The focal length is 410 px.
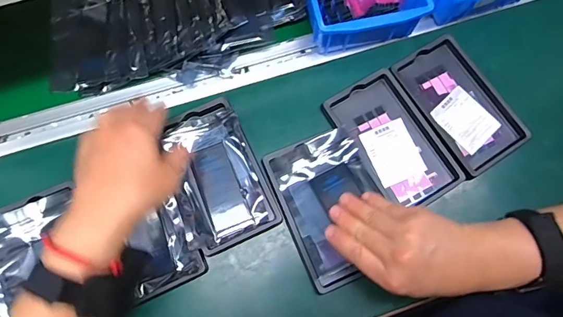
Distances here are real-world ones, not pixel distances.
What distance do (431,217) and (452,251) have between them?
0.112 feet

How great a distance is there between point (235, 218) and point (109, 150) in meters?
0.16

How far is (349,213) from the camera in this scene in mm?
409

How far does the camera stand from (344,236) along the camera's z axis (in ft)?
1.29

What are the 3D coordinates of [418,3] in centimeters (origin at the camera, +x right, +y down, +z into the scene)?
(16.0, -18.1, 47.9)

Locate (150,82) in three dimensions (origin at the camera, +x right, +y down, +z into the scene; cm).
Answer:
(-15.7, -9.1, 49.2)

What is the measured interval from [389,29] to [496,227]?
10.01 inches

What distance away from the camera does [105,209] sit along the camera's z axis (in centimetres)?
31.5

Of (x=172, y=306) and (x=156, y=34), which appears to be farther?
(x=156, y=34)

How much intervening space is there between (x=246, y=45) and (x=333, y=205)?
218 mm

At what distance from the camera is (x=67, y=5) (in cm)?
51.6

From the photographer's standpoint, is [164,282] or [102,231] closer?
[102,231]

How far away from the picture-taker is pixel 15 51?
0.51 meters

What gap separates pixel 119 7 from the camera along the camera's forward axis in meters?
0.50

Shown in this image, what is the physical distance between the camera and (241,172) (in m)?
0.46

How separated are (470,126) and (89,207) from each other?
0.41 meters

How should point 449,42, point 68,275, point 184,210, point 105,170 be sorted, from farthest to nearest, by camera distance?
point 449,42
point 184,210
point 105,170
point 68,275

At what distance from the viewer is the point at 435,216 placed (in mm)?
368

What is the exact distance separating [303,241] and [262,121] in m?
0.15

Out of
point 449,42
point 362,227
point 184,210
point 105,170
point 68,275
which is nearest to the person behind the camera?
point 68,275

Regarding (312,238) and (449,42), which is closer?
(312,238)

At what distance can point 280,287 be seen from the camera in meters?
0.43

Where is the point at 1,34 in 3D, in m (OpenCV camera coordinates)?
(-0.341, -0.152, 0.499)
